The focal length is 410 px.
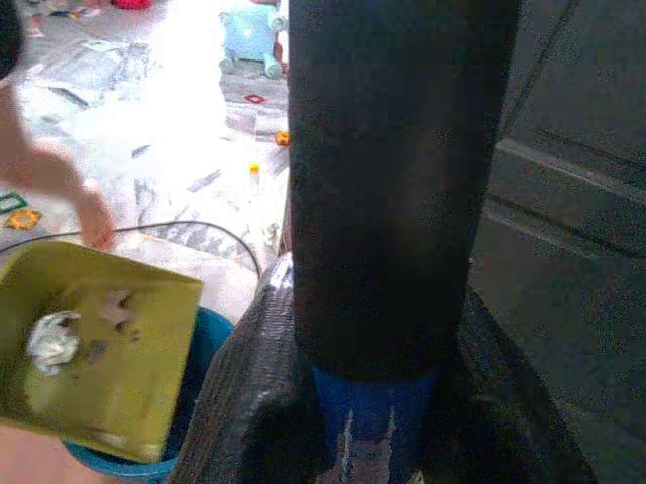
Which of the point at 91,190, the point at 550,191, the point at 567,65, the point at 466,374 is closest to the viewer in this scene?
the point at 466,374

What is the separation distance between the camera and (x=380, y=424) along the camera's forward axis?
6.0 cm

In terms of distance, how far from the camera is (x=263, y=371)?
0.06 m

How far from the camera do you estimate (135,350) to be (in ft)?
1.97

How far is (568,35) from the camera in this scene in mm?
473

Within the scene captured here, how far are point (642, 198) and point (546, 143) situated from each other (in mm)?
142

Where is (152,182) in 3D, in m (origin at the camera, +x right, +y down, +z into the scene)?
(-0.545, -0.174, 1.296)

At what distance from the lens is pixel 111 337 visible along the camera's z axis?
0.60m

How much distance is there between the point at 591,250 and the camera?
60.1cm

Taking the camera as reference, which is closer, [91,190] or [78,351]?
[78,351]

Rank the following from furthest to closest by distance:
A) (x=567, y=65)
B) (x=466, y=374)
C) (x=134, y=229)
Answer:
(x=134, y=229)
(x=567, y=65)
(x=466, y=374)

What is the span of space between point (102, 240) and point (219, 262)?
11.35 inches

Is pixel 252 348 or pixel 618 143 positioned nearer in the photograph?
pixel 252 348

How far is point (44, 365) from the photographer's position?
560 mm

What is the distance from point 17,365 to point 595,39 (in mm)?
841

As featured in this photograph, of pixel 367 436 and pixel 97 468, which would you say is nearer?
pixel 367 436

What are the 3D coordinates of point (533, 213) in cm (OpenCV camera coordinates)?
(31.4, -3.5, 60.7)

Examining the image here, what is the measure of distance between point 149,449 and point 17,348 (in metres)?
0.23

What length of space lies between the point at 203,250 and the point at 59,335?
561 millimetres

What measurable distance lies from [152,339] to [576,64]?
67.8 cm

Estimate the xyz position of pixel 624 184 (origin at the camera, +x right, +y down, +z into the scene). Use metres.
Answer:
(0.398, -0.069, 0.537)

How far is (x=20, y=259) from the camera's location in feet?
1.75

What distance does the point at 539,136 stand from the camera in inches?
21.48
